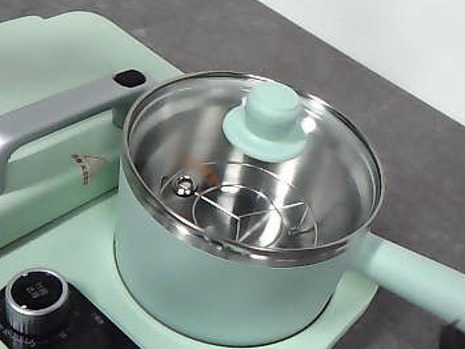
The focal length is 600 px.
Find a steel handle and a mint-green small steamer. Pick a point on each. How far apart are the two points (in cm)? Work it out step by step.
Steel handle: pixel (4, 133), depth ≈ 34.4 cm
Mint-green small steamer: pixel (215, 252), depth ≈ 30.8 cm
Difference in the image plane ≈ 13.9 cm
Depth difference = 34.4 - 30.8 = 3.6 cm
Total distance = sqrt(difference in the image plane^2 + depth difference^2) = sqrt(13.9^2 + 3.6^2) = 14.4 cm
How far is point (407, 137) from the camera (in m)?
0.670
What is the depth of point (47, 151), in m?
0.375
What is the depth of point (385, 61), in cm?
74.9
